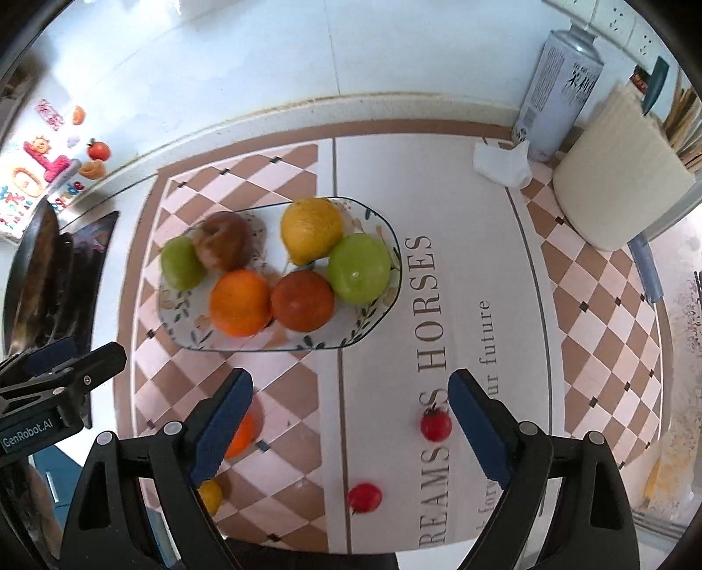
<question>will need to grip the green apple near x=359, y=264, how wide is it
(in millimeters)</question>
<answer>53</answer>
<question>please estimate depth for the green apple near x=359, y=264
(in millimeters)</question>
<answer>223</answer>
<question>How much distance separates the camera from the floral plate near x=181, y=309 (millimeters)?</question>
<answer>278</answer>
